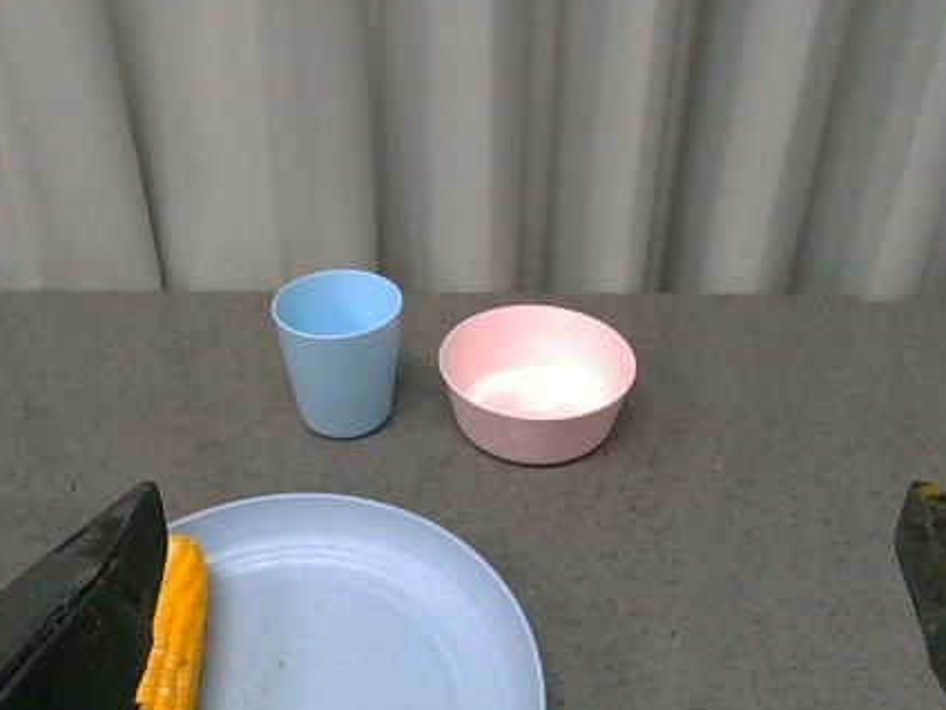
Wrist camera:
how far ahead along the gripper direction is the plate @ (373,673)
about 186 mm
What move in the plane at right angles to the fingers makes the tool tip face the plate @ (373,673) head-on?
left 39 mm and down 272 mm
